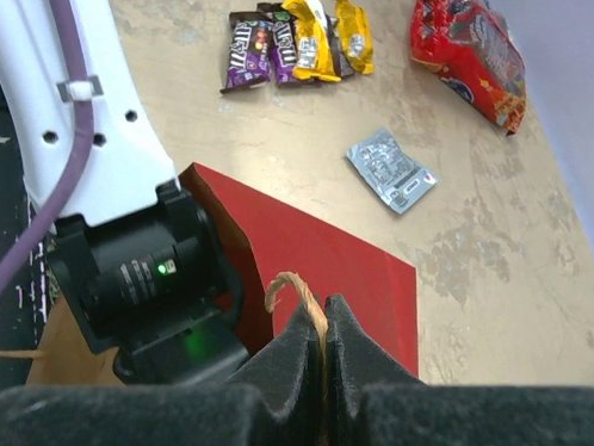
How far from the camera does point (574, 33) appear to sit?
2.358 ft

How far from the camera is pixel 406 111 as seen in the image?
0.670m

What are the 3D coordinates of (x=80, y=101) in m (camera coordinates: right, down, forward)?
(-0.088, -0.049, 0.198)

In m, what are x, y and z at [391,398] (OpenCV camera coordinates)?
(0.007, 0.013, 0.033)

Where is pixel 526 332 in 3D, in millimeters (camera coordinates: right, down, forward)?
(299, 142, 582)

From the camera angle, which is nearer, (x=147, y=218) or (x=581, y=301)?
(x=147, y=218)

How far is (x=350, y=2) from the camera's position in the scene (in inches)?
26.51

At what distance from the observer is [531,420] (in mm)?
31

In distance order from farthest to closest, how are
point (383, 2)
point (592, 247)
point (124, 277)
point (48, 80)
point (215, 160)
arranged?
point (383, 2), point (592, 247), point (215, 160), point (124, 277), point (48, 80)

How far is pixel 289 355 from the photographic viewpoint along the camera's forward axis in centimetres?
9.2

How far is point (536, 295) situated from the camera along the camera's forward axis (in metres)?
0.612

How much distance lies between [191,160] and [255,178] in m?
0.074

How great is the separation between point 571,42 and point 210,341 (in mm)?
766

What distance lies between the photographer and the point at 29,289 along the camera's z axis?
1.422 feet

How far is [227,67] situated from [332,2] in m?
0.220

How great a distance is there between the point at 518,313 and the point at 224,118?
0.447 meters

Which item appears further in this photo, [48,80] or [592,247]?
[592,247]

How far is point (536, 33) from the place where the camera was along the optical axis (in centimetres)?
78.2

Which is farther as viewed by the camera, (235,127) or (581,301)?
(581,301)

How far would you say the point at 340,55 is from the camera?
638mm

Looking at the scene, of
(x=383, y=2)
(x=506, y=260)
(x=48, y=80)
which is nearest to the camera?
(x=48, y=80)

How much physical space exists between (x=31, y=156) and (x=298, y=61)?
445 mm

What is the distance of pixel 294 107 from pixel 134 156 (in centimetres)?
41.5
